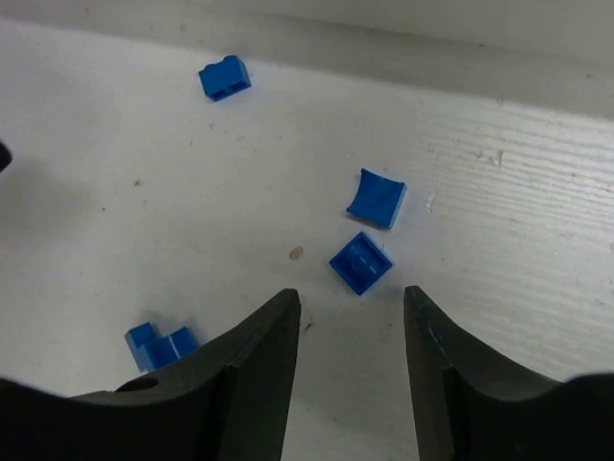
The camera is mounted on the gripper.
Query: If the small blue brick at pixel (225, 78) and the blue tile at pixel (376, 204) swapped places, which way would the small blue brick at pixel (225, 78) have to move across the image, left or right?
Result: Right
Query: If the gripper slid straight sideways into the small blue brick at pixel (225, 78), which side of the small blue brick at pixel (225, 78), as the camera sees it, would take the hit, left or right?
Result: Right
